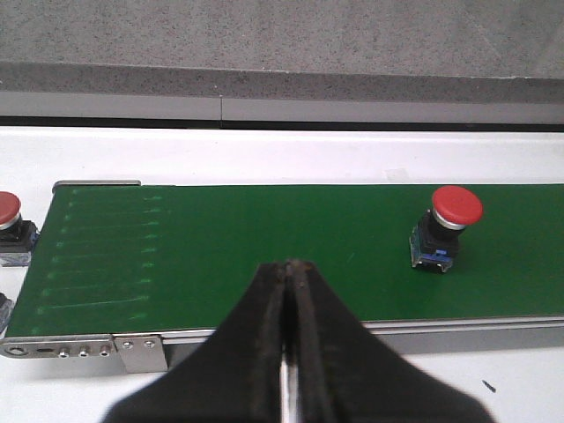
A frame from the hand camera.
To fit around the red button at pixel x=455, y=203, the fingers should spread 0.038 metres.
